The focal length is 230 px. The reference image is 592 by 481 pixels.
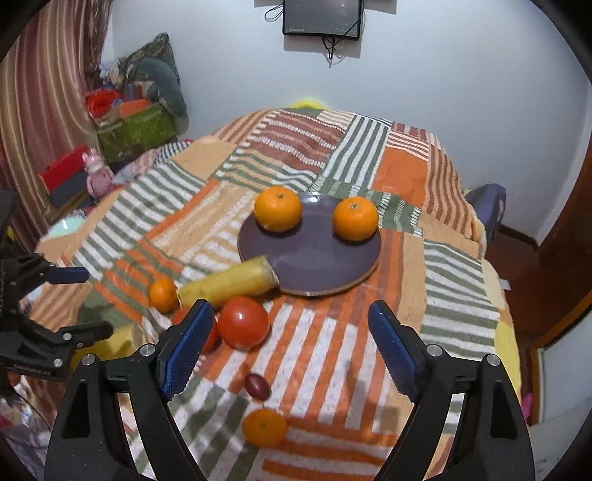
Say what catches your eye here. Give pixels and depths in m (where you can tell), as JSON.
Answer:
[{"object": "screen", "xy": [321, 17]}, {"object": "striped patchwork blanket", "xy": [369, 165], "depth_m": 0.446}, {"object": "dark purple plate", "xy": [315, 266], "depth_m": 0.283}, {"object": "yellow corn cob", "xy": [228, 283], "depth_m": 0.219}]

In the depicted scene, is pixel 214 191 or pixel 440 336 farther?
pixel 214 191

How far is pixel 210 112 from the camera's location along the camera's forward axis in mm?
1296

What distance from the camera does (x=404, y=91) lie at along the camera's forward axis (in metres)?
0.91

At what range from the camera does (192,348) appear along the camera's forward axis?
0.262 ft

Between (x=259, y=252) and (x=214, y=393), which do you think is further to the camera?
(x=259, y=252)

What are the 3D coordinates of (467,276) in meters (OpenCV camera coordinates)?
(0.268, 0.047, 0.265)

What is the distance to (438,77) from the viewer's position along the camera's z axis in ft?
2.52

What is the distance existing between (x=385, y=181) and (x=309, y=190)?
0.513 ft

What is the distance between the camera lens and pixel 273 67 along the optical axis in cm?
100.9

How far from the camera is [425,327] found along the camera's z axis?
0.22m

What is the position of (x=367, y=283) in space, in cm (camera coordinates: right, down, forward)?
(9.1, 4.5, 25.4)

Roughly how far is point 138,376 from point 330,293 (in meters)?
0.21

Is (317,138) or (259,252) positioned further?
(317,138)

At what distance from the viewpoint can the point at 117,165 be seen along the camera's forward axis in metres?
1.19

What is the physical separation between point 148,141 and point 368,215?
150.3 cm

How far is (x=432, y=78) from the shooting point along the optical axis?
0.79 meters

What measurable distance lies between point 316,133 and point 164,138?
1.35 meters
